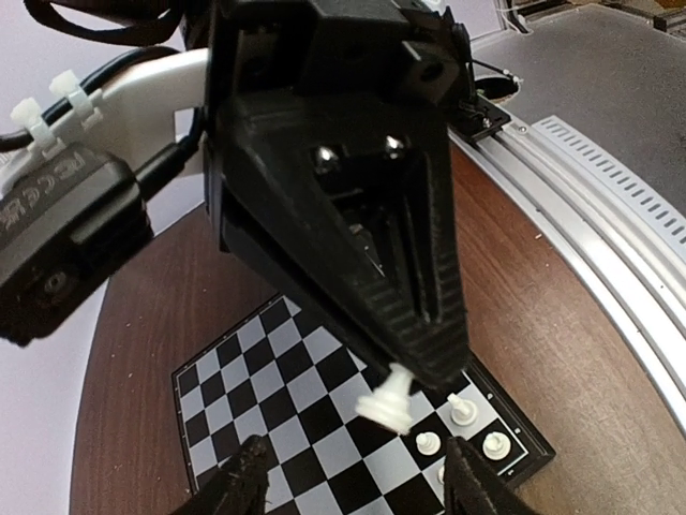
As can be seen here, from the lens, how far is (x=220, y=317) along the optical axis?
0.422m

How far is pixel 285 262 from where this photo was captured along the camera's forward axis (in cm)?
10.3

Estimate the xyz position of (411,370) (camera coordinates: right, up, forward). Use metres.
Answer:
(0.015, -0.026, 0.088)

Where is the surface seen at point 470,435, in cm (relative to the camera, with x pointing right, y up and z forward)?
(7.8, -11.1, 21.5)

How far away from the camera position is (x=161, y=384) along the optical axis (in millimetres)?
397

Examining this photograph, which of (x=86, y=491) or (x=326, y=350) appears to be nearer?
(x=326, y=350)

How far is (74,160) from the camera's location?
0.067 meters

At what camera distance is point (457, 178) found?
38.6cm

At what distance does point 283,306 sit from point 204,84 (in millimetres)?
289

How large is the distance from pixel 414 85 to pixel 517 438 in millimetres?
214

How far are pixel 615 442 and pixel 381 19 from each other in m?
0.265

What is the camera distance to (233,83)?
0.264 feet

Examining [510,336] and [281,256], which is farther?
[510,336]

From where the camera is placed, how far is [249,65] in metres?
0.077

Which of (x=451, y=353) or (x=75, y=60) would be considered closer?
(x=451, y=353)

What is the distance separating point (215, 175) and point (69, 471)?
0.609 m

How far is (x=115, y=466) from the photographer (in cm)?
34.8

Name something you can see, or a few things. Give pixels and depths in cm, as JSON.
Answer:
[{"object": "board", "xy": [247, 376], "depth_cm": 32.7}]
